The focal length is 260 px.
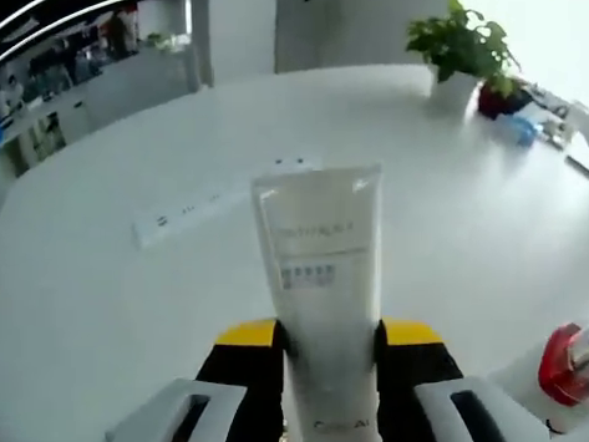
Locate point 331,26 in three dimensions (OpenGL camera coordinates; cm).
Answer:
(33.3, 194.6, -211.6)

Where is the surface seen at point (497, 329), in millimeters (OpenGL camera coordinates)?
(199, -113, -191)

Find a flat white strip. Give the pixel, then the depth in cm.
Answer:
(188,214), 32.7 cm

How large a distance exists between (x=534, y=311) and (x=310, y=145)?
0.428 meters

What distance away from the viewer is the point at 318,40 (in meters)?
2.307

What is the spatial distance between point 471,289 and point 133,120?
2.762 ft

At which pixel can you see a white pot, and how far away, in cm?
(455, 94), 60.8 cm

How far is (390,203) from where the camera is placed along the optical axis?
1.100 feet

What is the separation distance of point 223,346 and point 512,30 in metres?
2.297

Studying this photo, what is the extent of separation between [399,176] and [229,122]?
0.372 meters

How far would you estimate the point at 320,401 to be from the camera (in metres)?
0.098

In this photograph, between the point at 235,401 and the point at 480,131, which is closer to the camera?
the point at 235,401

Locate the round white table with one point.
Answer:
(82, 275)

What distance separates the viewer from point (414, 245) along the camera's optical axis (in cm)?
28.0

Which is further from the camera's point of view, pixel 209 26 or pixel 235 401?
pixel 209 26

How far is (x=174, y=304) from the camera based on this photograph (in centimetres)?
23.3

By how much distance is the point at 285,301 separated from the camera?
3.79 inches

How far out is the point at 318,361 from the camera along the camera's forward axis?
0.095 metres

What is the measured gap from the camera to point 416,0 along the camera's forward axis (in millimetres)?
1426
